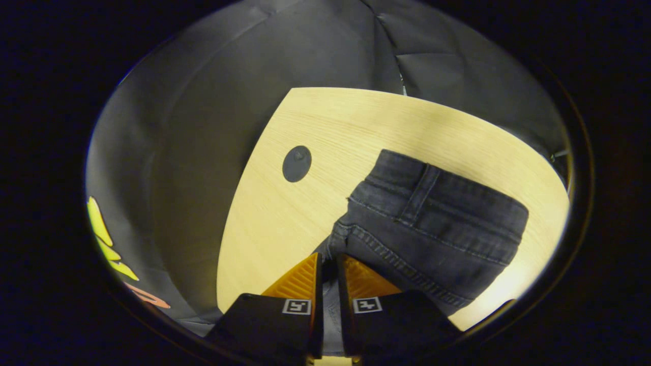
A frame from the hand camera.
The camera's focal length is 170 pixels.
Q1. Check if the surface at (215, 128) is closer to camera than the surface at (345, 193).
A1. Nope.

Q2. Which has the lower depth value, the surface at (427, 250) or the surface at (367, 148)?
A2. The surface at (427, 250).

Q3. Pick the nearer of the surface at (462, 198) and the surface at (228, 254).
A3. The surface at (462, 198).

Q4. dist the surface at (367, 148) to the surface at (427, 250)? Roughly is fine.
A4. About 5 inches.

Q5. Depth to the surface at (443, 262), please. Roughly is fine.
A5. About 3 inches.

